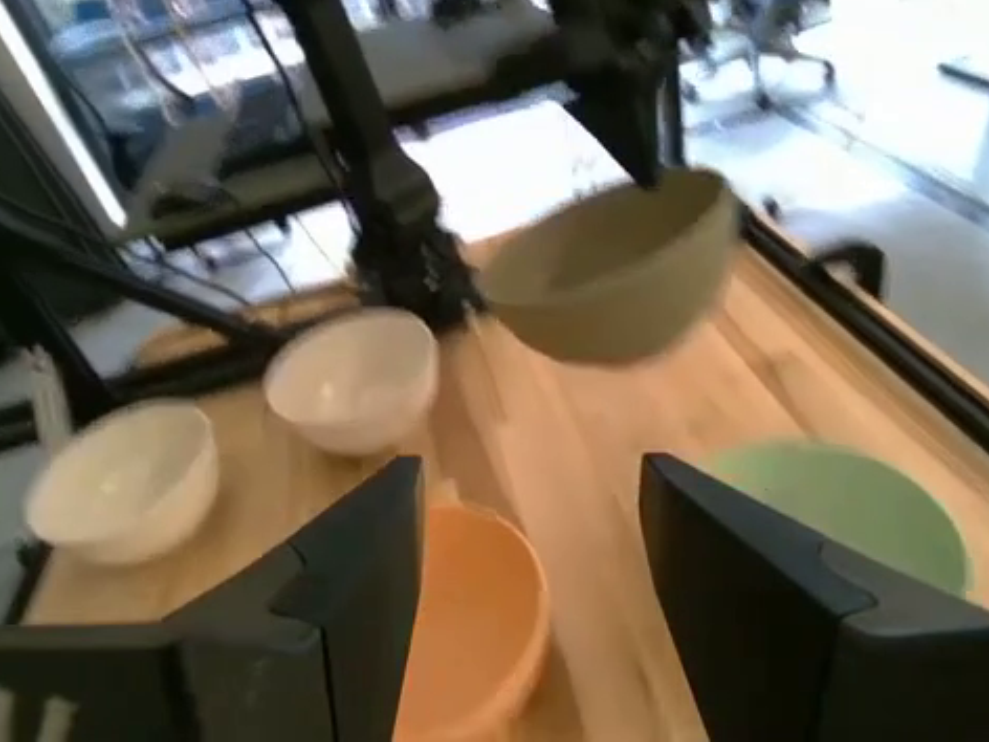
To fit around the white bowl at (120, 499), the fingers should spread 5.7 in.
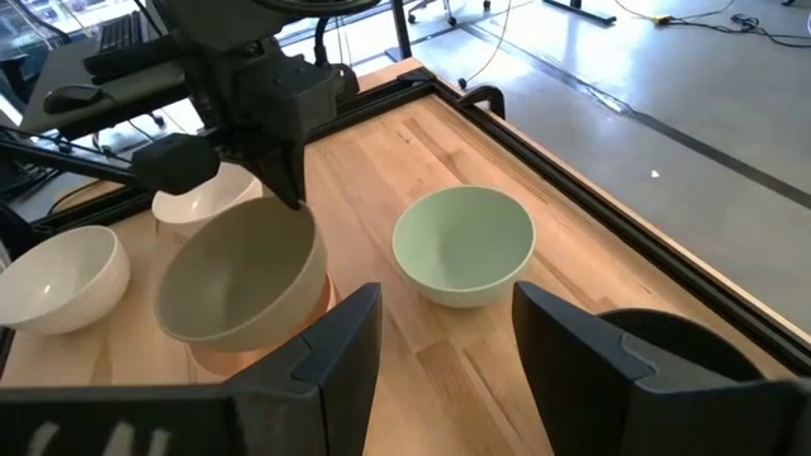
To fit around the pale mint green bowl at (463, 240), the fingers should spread 5.8 in.
